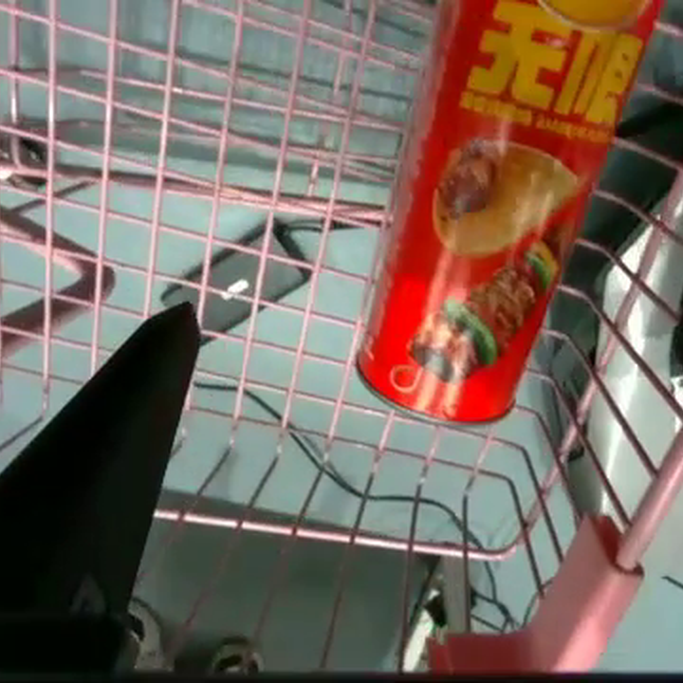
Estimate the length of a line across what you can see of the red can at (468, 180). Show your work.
True size ≈ 6.2 cm
Edge pixels: (406, 158), (579, 221)
Size in the image = √((579 - 406)² + (221 - 158)²) = 184 px
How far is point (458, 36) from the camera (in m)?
0.19
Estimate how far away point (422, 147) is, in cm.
20.3
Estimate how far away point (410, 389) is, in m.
0.23
